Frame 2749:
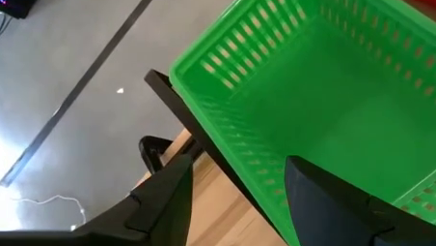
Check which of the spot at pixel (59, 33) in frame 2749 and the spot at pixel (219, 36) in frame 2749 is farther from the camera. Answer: The spot at pixel (59, 33) in frame 2749
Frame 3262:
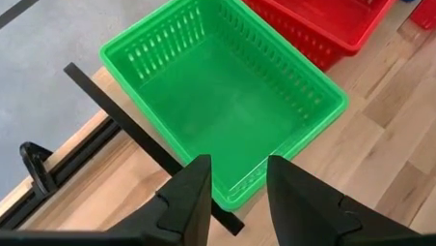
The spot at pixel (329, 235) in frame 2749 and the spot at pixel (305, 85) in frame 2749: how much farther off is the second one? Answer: 14.0 cm
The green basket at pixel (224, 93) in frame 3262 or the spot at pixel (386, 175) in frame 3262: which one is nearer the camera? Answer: The green basket at pixel (224, 93) in frame 3262
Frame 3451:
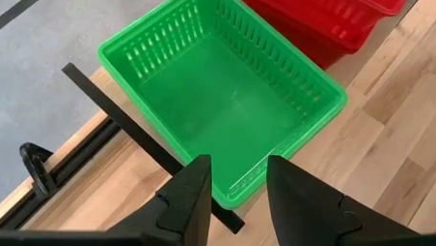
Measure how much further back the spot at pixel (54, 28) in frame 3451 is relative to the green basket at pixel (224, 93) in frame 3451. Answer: 127.8 cm
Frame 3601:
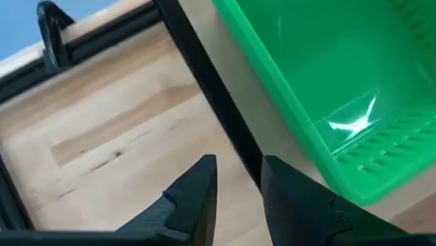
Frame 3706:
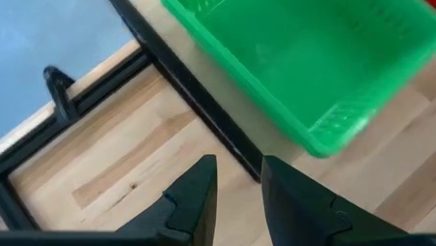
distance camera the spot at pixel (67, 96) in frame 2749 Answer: 193.2 cm
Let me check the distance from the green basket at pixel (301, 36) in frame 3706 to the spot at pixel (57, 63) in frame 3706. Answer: 134.5 cm
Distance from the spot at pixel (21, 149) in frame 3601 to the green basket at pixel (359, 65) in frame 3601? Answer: 35.3 cm
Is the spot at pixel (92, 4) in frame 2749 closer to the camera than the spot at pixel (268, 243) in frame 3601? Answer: No
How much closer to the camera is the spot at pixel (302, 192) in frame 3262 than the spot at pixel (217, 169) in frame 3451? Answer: 18.8 cm
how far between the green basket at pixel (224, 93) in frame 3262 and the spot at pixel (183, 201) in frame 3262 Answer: 22.3 cm
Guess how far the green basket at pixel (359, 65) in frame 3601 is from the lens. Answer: 20.1 cm
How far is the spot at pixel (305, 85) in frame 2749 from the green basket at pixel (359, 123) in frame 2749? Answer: 4.3 cm
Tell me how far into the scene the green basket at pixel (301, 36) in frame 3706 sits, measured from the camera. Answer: 25.3 cm
